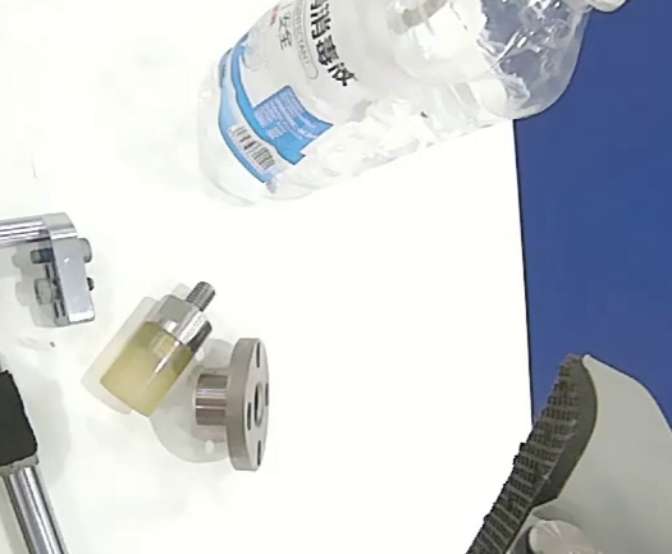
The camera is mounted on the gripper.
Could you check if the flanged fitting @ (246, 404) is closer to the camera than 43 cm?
Yep.

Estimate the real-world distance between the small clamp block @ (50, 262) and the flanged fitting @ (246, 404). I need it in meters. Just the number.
0.09

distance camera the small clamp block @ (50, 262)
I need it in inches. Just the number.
9

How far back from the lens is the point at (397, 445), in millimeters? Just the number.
333

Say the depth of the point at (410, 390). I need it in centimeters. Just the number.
34

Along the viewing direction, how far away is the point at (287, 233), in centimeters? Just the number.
30

